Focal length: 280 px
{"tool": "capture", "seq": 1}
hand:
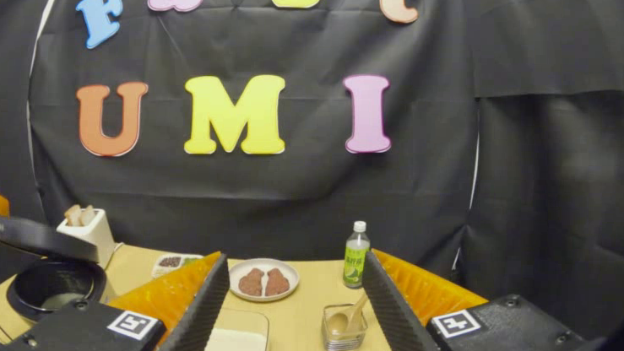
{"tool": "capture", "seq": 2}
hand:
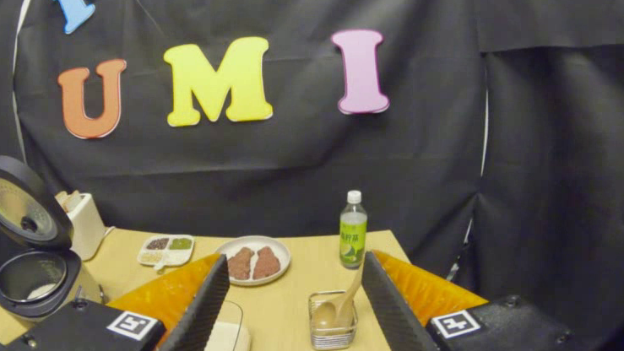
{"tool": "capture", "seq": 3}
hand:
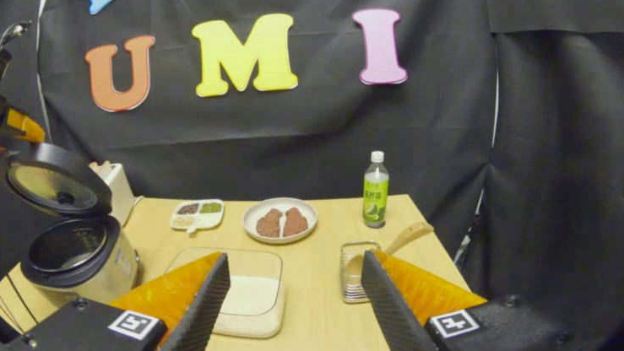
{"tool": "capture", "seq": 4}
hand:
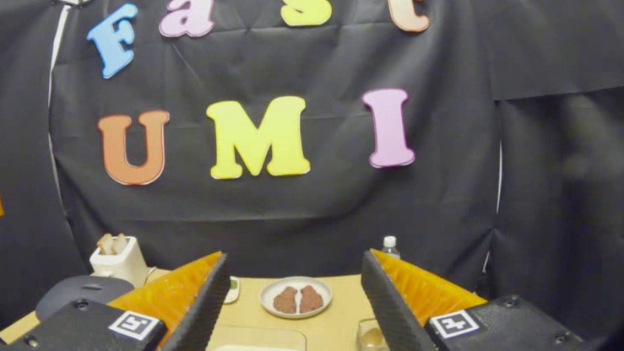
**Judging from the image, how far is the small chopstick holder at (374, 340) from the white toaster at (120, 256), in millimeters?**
694 mm

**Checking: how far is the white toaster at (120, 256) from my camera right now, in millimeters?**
602 mm

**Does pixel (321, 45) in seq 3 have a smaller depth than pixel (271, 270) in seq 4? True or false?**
true

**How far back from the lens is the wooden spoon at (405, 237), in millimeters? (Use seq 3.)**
421 mm

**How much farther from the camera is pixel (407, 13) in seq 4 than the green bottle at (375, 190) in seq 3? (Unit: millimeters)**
248 mm

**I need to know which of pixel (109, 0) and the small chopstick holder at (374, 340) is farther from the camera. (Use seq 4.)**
pixel (109, 0)

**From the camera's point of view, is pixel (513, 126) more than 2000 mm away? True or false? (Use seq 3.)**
false

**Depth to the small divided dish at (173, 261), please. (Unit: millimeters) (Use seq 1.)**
727 mm

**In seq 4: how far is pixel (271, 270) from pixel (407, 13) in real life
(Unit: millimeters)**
1316 mm

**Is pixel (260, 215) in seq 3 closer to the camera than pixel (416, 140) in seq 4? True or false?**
true

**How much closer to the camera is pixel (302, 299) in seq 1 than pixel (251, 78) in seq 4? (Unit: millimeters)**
253 mm

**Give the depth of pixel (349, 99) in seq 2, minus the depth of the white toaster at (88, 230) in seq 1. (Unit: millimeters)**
297 mm

